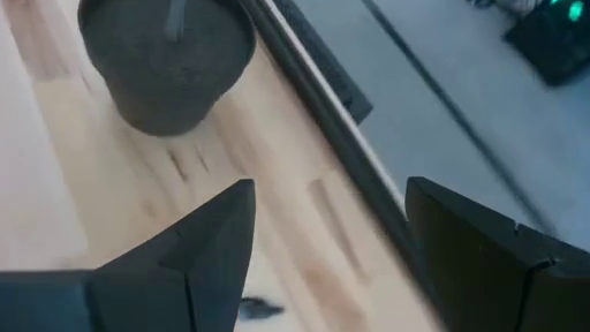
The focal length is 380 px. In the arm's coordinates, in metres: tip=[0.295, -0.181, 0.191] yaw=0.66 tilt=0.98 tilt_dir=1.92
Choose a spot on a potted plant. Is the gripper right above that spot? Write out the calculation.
Potted plant: pixel (165, 24)
Spot straight below the gripper: (190, 289)
Gap right in the picture ≈ -0.059 m
Gap up in the picture ≈ 0.171 m
Picture right, in the arm's axes = (cos(yaw), sin(yaw)) = (cos(0.66), sin(0.66)) = (0.790, 0.613)
Picture up, in the arm's axes = (-sin(yaw), cos(yaw)) = (-0.613, 0.790)
Move = gap right × picture right + gap up × picture up = -0.059 × (0.790, 0.613) + 0.171 × (-0.613, 0.790) = (-0.151, 0.099) m
Target = tip + move = (0.295, -0.181) + (-0.151, 0.099) = (0.144, -0.082) m
Distance to move = √((-0.151)² + 0.099²) = 0.181 m
Lined up (within 0.02 m)? 0.181 ≥ 0.02, so no
